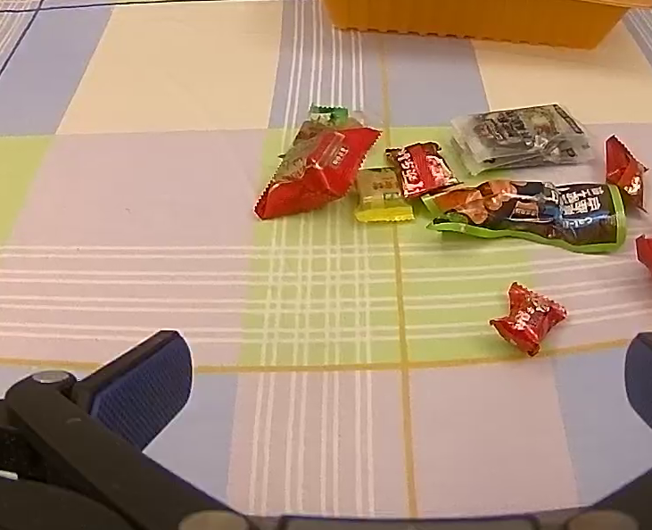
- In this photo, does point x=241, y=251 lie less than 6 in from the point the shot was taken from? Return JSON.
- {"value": false}
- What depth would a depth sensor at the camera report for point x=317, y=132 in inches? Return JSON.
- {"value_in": 15.1}
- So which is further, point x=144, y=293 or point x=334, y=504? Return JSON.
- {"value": "point x=144, y=293"}
